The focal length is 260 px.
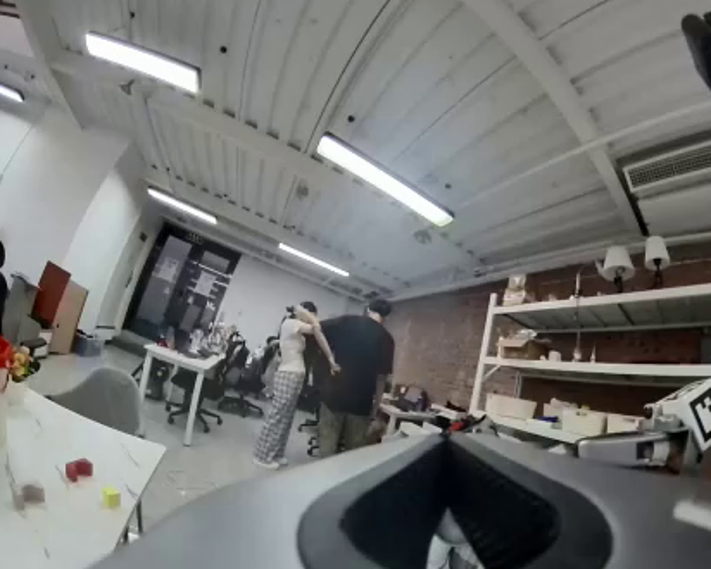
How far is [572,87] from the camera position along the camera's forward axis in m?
0.952

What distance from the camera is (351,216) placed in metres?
3.475

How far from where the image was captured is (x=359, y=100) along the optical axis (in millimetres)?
1803

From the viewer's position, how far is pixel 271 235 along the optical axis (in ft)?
14.675

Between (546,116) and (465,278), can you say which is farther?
(465,278)

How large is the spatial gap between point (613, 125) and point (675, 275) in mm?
1269

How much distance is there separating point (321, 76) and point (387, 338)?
2.078m

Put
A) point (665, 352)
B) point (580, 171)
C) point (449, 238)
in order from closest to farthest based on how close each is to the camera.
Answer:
point (665, 352) < point (580, 171) < point (449, 238)

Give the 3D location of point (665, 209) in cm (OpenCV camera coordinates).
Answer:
(204.7, -61.3, 95.2)

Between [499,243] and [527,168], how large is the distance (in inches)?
49.14

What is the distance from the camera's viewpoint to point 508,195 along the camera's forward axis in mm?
2026

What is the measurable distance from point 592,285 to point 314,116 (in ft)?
9.435

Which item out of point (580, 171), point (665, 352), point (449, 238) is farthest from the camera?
point (449, 238)

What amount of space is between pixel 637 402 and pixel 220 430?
13.199 ft

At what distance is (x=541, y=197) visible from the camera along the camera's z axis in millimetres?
1851

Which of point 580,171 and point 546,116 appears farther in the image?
point 580,171

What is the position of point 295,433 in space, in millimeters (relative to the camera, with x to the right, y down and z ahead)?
(-927, 2042, 3423)

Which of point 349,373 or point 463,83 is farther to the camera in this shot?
point 349,373

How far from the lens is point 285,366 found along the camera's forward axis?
2366 mm

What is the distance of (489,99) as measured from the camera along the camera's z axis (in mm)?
1353

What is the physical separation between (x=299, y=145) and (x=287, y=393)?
7.612 feet

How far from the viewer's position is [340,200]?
3207mm

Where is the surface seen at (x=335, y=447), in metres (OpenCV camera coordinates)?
(-0.217, 1.264, 1.875)
